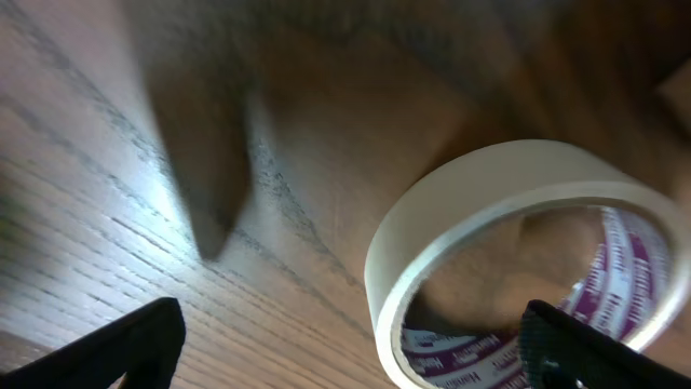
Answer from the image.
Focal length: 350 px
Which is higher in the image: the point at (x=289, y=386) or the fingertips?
the fingertips
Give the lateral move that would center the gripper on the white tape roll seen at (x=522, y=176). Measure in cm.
4.3cm right
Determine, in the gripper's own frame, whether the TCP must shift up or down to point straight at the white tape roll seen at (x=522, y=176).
up
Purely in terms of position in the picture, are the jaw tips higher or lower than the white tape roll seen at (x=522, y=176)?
lower
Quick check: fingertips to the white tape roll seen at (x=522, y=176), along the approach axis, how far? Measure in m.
approximately 0.008m
